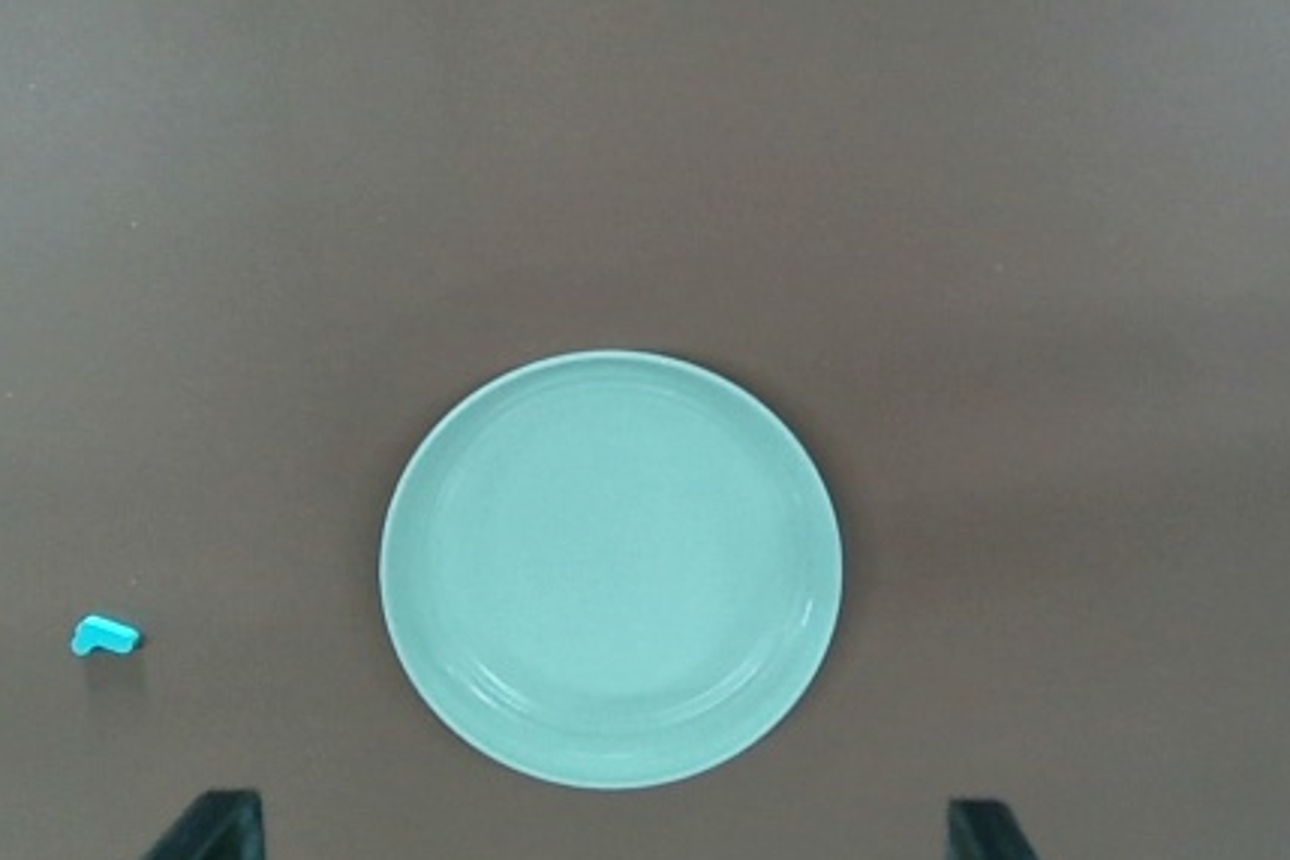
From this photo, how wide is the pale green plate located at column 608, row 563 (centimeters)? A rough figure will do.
20 centimeters
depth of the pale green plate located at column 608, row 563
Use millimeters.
522 millimeters
